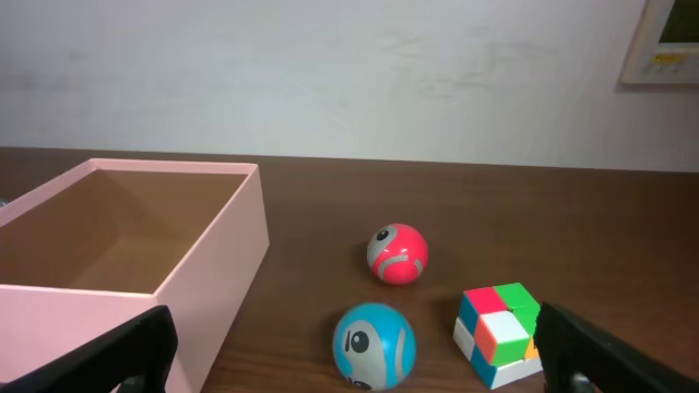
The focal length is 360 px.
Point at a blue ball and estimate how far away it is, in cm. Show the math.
Location: (374, 345)
Endpoints: (332, 346), (415, 346)
Span in the image = 415 - 332 = 83 px
Real span ~ 5.7 cm
Depth = focal length * real span / span in the image = 360 * 5.7 / 83 = 24.7 cm
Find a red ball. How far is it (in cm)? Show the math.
Location: (398, 253)
Endpoints: (366, 249), (428, 258)
Span in the image = sqrt((428 - 366)**2 + (258 - 249)**2) = 63 px
Real span ~ 5.9 cm
Depth = focal length * real span / span in the image = 360 * 5.9 / 63 = 33.7 cm
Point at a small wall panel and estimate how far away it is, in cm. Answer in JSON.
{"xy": [664, 38], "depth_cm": 48.3}
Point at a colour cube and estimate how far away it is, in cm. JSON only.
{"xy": [500, 332], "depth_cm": 24.2}
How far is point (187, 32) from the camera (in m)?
0.569
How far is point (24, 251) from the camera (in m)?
0.307
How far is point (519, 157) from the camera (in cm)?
61.2
